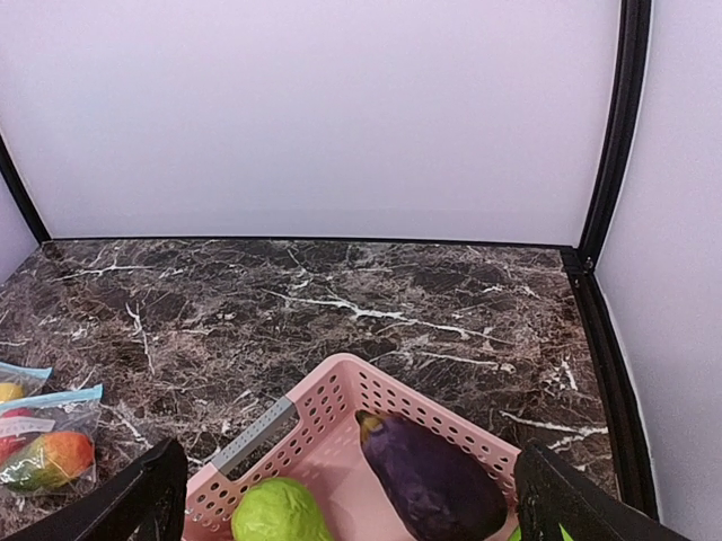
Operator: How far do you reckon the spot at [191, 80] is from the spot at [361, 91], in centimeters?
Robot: 25.7
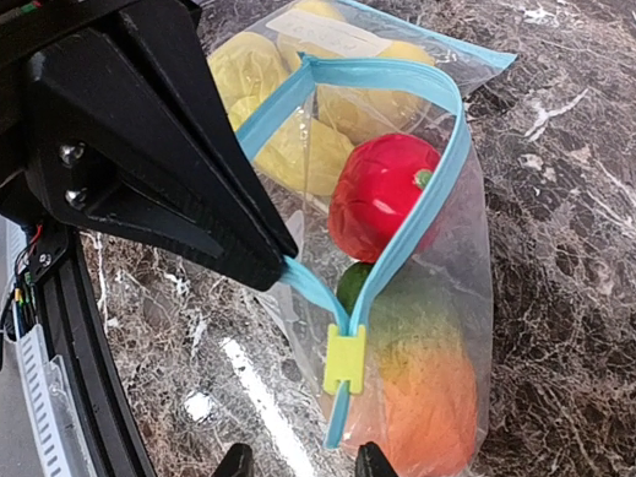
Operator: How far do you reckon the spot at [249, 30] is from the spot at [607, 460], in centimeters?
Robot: 38.0
